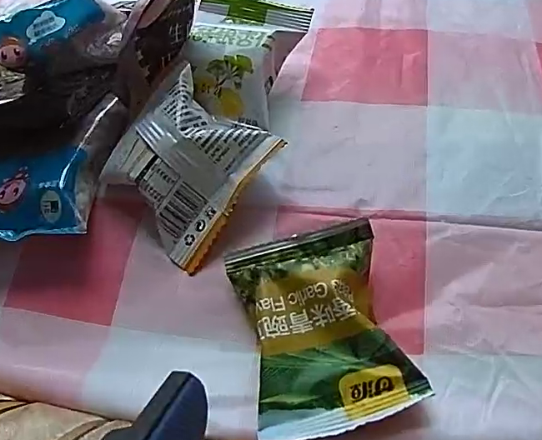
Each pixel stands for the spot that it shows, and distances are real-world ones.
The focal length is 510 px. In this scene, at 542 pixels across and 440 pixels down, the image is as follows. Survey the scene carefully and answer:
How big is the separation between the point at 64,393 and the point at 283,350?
0.273 ft

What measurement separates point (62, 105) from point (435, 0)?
0.196 metres

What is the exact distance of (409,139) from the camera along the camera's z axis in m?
0.202

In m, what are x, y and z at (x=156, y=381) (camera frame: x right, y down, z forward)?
(-0.040, 0.053, 0.164)

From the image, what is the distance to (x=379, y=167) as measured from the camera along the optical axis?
0.647 feet

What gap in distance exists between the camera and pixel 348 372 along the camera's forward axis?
0.145m

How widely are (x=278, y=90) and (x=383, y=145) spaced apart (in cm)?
5.8

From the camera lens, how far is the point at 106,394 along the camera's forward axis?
0.163 meters

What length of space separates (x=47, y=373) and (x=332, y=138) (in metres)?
0.146

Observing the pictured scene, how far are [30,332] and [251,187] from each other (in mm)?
107

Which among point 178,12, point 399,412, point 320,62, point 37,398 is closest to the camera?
point 399,412

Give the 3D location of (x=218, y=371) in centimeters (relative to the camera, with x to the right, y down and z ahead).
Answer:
(-1.8, 4.9, 16.3)

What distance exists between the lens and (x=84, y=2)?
0.630 ft

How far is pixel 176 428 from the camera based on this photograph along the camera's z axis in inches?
3.92

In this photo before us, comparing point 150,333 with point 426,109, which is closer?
point 150,333

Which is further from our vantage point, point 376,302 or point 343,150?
point 343,150

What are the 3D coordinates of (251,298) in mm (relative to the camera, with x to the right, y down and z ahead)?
(-7, 26, 168)

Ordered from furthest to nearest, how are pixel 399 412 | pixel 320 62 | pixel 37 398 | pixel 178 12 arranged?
pixel 320 62 → pixel 178 12 → pixel 37 398 → pixel 399 412

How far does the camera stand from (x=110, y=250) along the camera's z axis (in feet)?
0.652

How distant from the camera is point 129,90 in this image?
0.217 meters

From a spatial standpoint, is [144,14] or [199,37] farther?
[199,37]

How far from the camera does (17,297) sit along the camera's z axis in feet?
0.640

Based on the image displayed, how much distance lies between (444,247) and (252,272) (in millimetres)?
68
